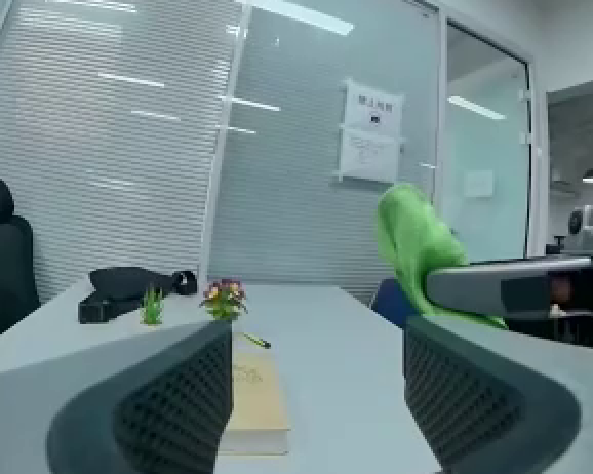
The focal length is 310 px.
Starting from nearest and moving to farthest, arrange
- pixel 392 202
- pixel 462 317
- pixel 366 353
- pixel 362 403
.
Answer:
pixel 462 317 → pixel 392 202 → pixel 362 403 → pixel 366 353

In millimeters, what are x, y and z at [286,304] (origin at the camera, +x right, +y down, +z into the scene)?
(-36, 234, 1078)

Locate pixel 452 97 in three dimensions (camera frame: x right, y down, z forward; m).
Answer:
(0.927, -0.800, 1.563)

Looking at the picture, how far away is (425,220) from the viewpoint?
0.21 meters

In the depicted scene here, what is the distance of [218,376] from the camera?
0.297 ft

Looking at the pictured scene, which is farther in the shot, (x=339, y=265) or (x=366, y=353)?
(x=339, y=265)

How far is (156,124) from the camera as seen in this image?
3.669ft

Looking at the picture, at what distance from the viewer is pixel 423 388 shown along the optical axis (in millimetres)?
87

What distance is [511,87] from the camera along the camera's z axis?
1.74 m

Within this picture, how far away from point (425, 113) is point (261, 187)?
957 millimetres

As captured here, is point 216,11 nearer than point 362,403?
No

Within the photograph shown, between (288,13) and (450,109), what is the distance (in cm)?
107.0

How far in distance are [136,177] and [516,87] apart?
2453 mm

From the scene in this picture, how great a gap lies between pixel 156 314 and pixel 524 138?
7.850ft

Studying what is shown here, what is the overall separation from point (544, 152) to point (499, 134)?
45.6cm

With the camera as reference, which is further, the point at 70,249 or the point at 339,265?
the point at 339,265

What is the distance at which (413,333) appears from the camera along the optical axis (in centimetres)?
9.5

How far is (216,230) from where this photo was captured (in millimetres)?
1254

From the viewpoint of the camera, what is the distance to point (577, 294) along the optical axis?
0.14 meters

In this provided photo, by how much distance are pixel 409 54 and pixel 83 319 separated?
176.5cm

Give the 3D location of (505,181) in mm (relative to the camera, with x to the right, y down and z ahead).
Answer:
(1394, -322, 1781)

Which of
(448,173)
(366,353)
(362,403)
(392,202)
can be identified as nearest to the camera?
(392,202)

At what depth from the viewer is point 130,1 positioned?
0.99 metres
